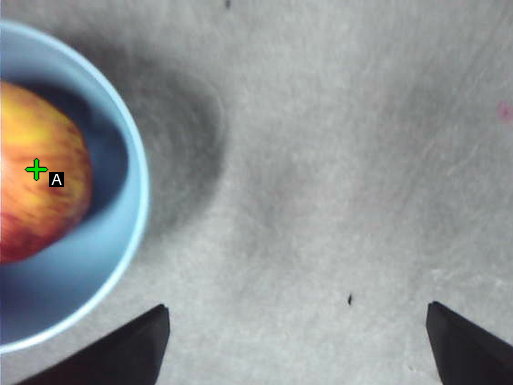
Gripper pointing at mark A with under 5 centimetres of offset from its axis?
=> No.
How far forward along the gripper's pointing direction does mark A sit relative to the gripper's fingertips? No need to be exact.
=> About 3 centimetres, forward only.
